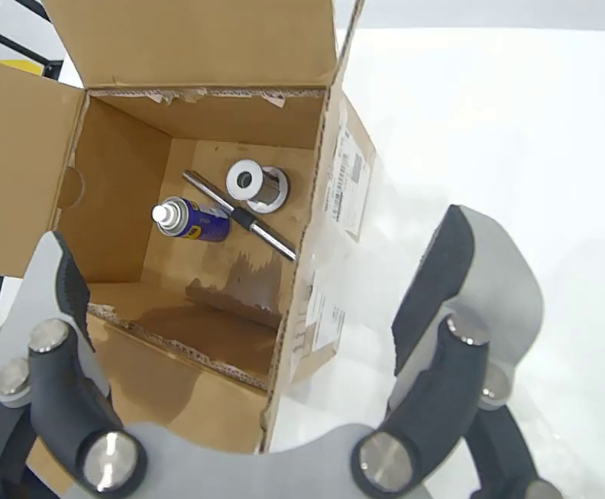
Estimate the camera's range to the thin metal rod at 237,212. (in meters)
around 0.455 m
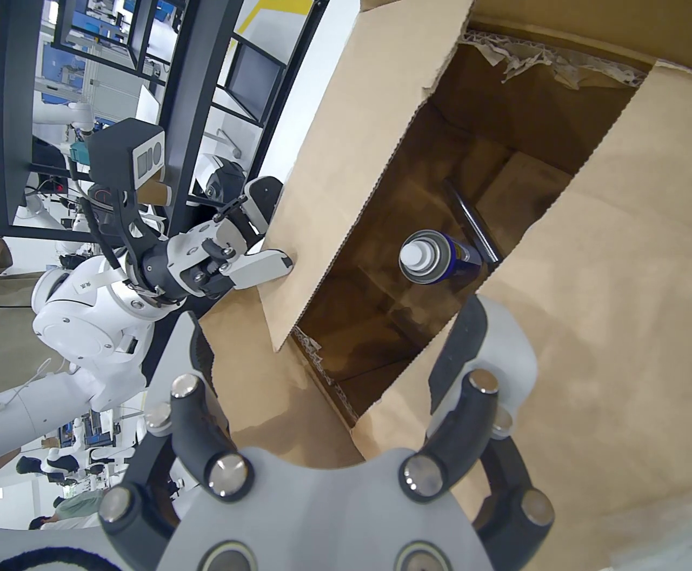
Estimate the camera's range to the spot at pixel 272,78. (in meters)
around 1.468 m
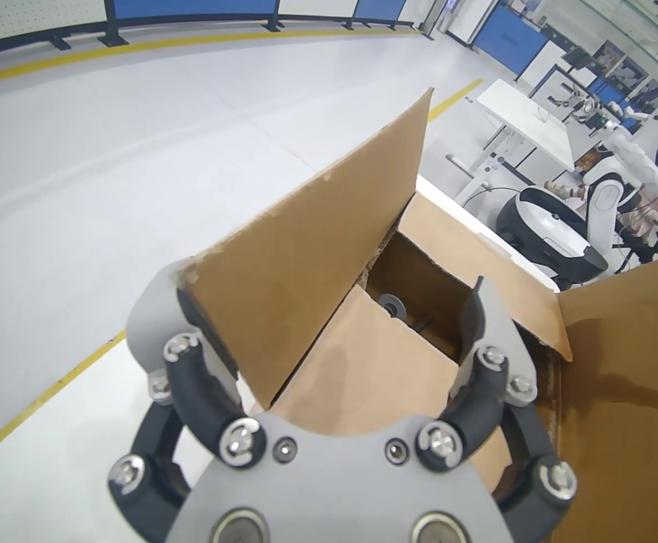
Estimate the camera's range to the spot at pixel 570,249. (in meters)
around 1.471 m
